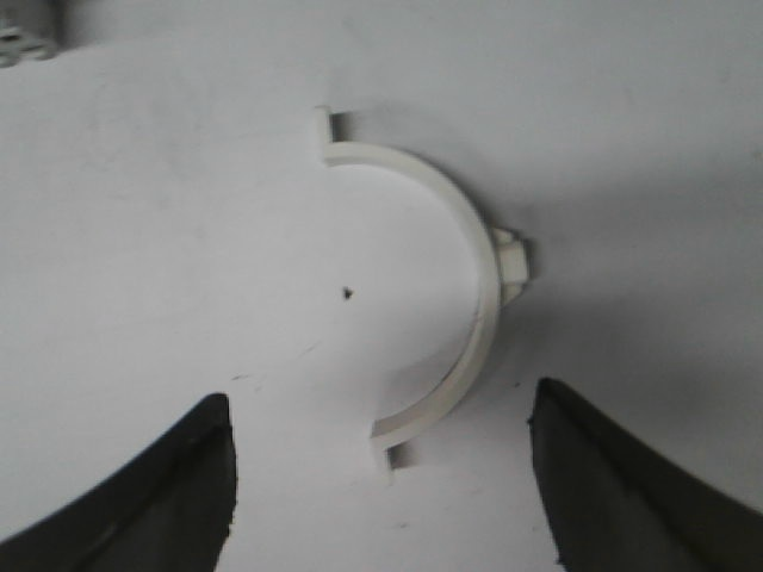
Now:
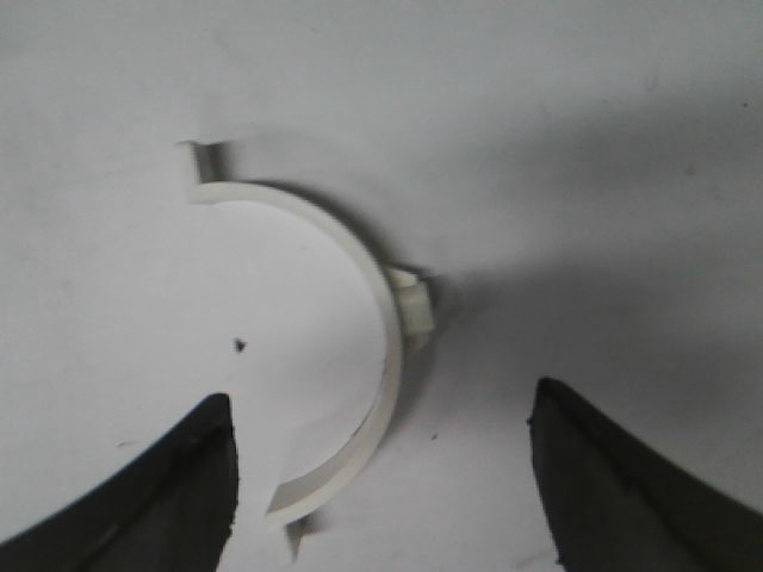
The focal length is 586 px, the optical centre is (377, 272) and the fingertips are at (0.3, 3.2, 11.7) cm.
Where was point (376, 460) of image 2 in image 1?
[465, 401]
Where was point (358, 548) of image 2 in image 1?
[445, 480]
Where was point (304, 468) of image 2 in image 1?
[400, 405]
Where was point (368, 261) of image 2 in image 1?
[474, 219]
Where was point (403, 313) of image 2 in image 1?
[501, 265]
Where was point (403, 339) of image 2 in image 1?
[500, 287]
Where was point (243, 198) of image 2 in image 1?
[364, 160]
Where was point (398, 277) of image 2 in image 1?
[499, 235]
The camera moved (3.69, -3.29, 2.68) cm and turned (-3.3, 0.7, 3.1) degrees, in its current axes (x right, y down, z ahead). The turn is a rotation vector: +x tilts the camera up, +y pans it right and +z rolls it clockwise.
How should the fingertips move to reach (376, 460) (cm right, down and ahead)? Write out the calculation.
In image 1: (465, 401)
Lens distortion: small
Corrected for the turn = (465, 401) rotated by (3.3, -0.7, -3.1) degrees = (463, 361)
Disparity in y = 361 − 460 = -99 px
Pixels from centre = 361 − 272 = 89 px
Depth = (focal length × move down − pixels from centre × move ahead) ÷ disparity = (586 × (-3.29) − 89 × 2.68) ÷ (-99) = (-1927.94 − 238.52) ÷ (-99) = -2166.46 ÷ (-99) = 21.9 cm
Right of the camera = (x − centre x) × depth ÷ focal length = (376 − 377) × 21.9 ÷ 586 = 0.0 cm
Down from the camera = (y − centre y) × depth ÷ focal length = (460 − 272) × 21.9 ÷ 586 = 7.0 cm
Offset = (right, down, depth) − fingertips = (0.0, 7.0, 21.9) − (0.3, 3.2, 11.7) = (-0.3, 3.8, 10.2) cm
Would the fingertips close on that exact spot? no
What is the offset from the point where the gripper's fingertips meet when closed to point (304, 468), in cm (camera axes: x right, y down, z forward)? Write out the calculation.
In image 1: (400, 405)
Lens distortion: small
Corrected for the turn = (400, 405) rotated by (3.3, -0.7, -3.1) degrees = (399, 369)
Disparity in y = 369 − 468 = -99 px
Pixels from centre = 369 − 272 = 97 px
Depth = (focal length × move down − pixels from centre × move ahead) ÷ disparity = (586 × (-3.29) − 97 × 2.68) ÷ (-99) = (-1927.94 − 259.96) ÷ (-99) = -2187.9 ÷ (-99) = 22.1 cm
Right of the camera = (x − centre x) × depth ÷ focal length = (304 − 377) × 22.1 ÷ 586 = -2.8 cm
Down from the camera = (y − centre y) × depth ÷ focal length = (468 − 272) × 22.1 ÷ 586 = 7.4 cm
Offset = (right, down, depth) − fingertips = (-2.8, 7.4, 22.1) − (0.3, 3.2, 11.7) = (-3.1, 4.2, 10.4) cm
Would the fingertips close on that exact spot? no
